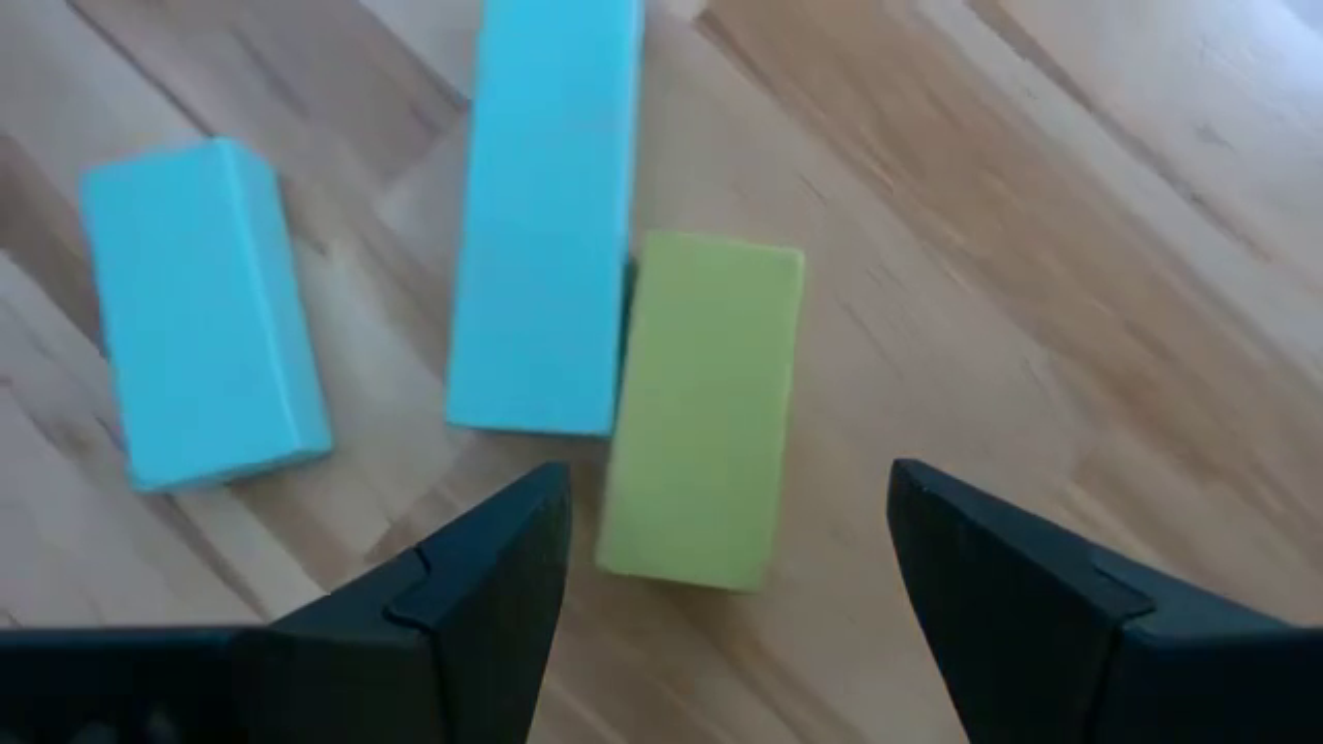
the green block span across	3 cm
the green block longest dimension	6 cm
